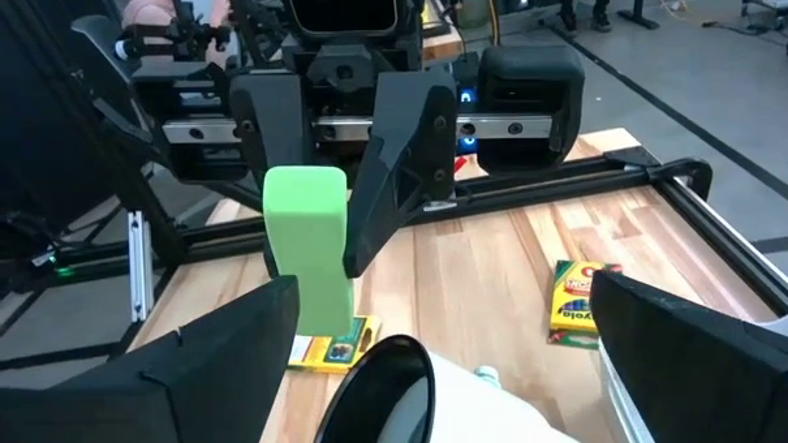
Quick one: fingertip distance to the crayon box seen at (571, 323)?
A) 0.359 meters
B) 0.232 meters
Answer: A
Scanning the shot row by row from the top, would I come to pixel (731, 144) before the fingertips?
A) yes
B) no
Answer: A
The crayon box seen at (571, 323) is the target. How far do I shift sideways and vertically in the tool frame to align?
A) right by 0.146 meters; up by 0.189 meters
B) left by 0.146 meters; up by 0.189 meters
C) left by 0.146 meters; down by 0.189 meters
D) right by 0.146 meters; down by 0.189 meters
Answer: D
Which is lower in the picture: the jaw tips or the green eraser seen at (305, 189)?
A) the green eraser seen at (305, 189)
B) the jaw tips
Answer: B
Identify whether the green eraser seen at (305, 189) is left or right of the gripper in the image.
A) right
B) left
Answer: B
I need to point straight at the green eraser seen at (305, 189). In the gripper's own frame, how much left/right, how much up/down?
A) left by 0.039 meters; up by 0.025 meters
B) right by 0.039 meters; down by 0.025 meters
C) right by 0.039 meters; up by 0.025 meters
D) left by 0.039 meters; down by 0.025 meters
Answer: A
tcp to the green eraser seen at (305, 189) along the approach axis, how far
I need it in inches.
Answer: 0.4 inches
